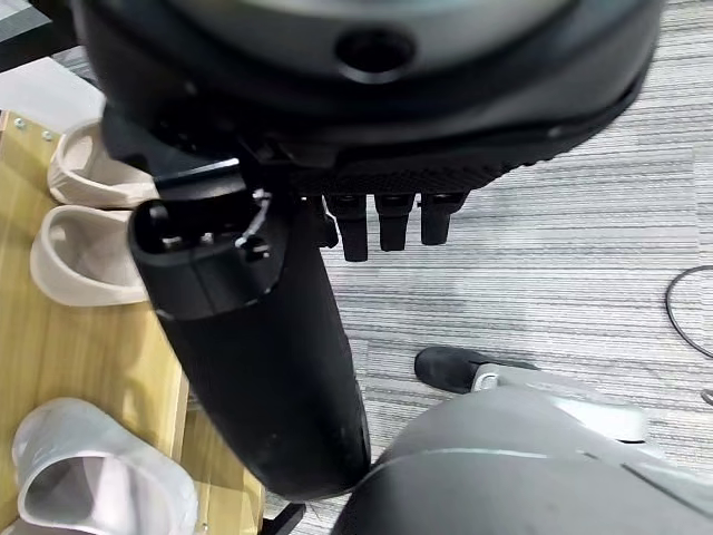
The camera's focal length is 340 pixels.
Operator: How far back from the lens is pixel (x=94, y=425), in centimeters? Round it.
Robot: 34 centimeters or so.
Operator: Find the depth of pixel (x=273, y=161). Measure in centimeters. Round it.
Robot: About 6 centimeters.
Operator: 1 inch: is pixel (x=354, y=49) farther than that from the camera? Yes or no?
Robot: Yes
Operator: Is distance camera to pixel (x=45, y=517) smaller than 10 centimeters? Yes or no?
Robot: No
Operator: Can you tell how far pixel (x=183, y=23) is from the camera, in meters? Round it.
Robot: Roughly 0.04 meters from the viewpoint.
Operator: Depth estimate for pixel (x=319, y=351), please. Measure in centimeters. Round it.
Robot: It's about 9 centimeters away.
